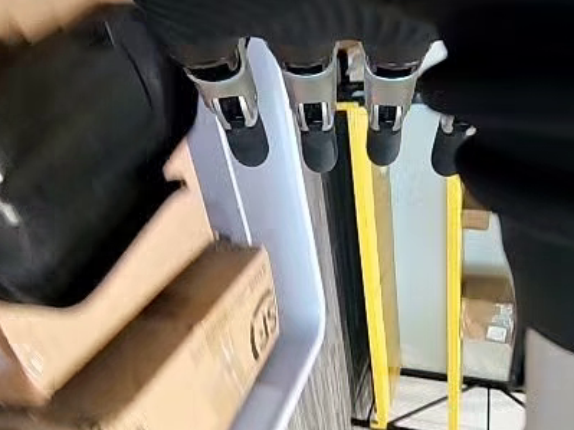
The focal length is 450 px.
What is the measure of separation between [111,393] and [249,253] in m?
0.19

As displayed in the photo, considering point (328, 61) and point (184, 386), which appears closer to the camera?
point (328, 61)

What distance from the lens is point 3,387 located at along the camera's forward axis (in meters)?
0.30

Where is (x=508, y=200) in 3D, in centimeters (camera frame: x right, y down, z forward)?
(3.2, -0.2, 6.2)

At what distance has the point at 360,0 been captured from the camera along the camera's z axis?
2.92 inches

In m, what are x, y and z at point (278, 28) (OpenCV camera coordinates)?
(-0.001, -0.035, 0.088)

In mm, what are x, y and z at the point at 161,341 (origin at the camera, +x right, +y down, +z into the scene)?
(-99, 102, 363)

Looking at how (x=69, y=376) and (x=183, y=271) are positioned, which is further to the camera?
(x=183, y=271)

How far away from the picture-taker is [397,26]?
0.09 m

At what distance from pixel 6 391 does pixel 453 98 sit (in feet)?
1.11

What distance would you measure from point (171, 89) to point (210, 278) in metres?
0.17

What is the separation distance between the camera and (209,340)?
397 mm

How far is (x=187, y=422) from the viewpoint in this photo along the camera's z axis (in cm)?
37.0

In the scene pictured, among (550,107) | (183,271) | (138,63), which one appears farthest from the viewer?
(183,271)

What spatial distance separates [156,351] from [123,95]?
0.625 feet

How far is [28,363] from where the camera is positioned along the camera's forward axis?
29.3 centimetres

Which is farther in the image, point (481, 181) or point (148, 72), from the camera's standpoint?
point (148, 72)

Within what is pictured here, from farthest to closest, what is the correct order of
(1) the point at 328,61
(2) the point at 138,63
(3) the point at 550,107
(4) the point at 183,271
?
(4) the point at 183,271
(2) the point at 138,63
(1) the point at 328,61
(3) the point at 550,107

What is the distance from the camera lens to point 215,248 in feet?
1.52

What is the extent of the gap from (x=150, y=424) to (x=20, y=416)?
8.0 cm

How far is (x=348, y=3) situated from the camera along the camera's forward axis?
7.7cm

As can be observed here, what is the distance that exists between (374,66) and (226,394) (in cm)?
36.5

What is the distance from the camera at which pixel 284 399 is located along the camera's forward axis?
45.7 centimetres
